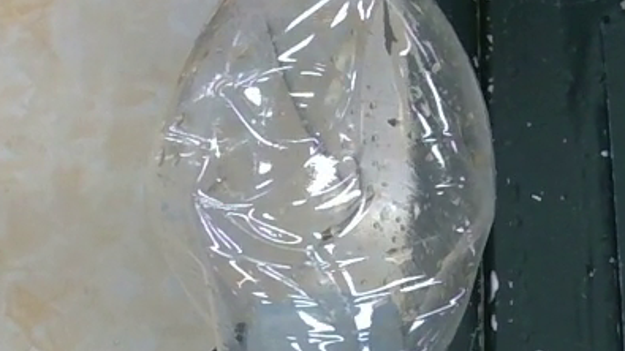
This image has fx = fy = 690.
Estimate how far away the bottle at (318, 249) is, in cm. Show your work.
Actual span ≈ 4.3 cm
Edges: (178, 249), (481, 249)
Span in pixels = 481 - 178 = 303 px
Depth = focal length · actual span / span in pixels = 690 · 4.3 / 303 = 9.8 cm
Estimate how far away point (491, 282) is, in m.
0.33
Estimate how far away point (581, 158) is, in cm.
34.7
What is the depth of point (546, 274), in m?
0.33
